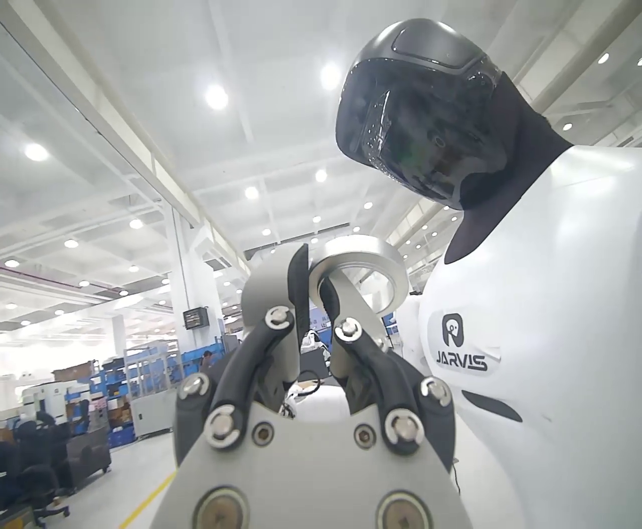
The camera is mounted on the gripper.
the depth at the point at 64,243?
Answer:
5.12 m
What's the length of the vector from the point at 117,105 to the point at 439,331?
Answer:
5.20 m
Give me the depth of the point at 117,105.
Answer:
3.47 m
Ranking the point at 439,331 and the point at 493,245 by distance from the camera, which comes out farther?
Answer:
the point at 439,331
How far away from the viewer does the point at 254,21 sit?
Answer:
3.09 m
